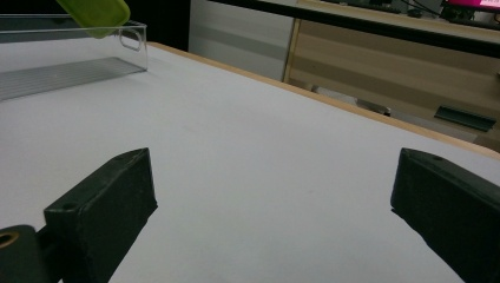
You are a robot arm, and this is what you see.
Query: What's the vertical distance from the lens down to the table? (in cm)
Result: About 15.2 cm
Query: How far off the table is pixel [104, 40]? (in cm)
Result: About 5.7 cm
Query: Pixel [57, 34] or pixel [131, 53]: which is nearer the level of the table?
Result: Pixel [131, 53]
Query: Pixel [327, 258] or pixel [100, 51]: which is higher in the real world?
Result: Pixel [100, 51]
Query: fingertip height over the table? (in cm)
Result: About 8.9 cm
